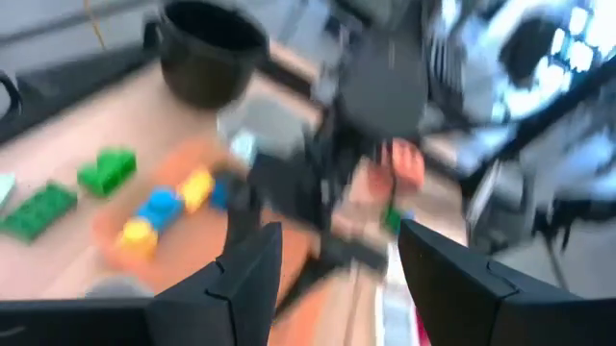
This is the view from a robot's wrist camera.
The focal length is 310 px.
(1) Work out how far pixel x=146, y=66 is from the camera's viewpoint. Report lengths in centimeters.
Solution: I'd say 56.6 centimeters.
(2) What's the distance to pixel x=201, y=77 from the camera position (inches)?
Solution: I'd estimate 19.0 inches.
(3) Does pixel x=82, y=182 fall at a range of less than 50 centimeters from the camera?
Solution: yes
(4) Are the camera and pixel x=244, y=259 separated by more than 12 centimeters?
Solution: no
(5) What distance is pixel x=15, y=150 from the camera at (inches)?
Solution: It's 14.8 inches away.
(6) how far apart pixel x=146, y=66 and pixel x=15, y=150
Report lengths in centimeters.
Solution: Just about 26.1 centimeters.
